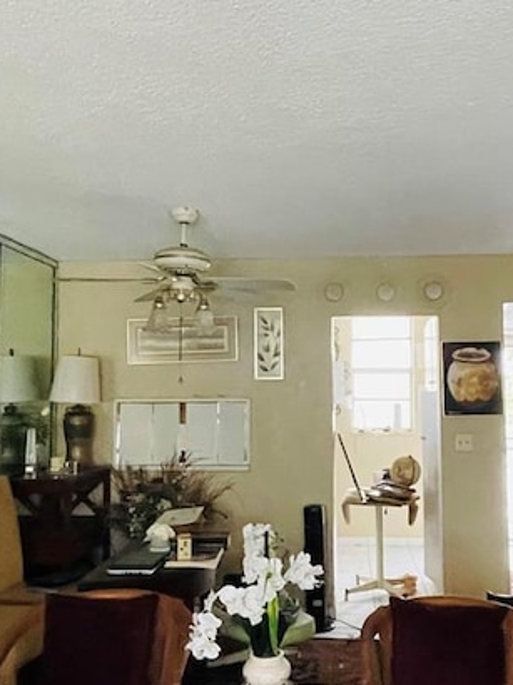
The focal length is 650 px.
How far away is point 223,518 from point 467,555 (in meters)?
1.81

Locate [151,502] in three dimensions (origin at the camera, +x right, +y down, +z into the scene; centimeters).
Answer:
(-72, 113, 464)

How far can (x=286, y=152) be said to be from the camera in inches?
109

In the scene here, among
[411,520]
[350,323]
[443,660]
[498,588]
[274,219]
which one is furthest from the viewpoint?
[350,323]

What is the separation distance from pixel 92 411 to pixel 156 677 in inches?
110

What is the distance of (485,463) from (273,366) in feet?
5.67

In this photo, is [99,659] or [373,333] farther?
[373,333]

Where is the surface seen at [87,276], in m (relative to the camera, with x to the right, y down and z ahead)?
(-1.28, -0.50, 5.15)

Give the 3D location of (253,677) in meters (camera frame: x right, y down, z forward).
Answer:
(-0.01, 1.21, 2.33)

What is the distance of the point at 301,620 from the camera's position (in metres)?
3.89

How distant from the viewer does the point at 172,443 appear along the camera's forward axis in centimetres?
498

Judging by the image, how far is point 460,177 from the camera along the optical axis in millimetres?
3058

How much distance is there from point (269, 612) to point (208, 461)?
8.61 ft

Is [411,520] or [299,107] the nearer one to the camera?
[299,107]

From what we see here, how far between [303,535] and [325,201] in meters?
2.52

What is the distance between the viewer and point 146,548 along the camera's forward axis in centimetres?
411

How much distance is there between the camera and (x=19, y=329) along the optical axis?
15.2 feet

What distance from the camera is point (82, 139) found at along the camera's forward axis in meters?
2.67

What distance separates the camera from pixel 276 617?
2.38m

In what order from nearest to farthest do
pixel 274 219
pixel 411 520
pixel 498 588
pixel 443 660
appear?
pixel 443 660 < pixel 274 219 < pixel 498 588 < pixel 411 520

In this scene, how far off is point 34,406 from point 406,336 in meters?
4.32

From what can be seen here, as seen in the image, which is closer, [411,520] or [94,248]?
[94,248]

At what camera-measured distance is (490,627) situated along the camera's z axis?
226cm
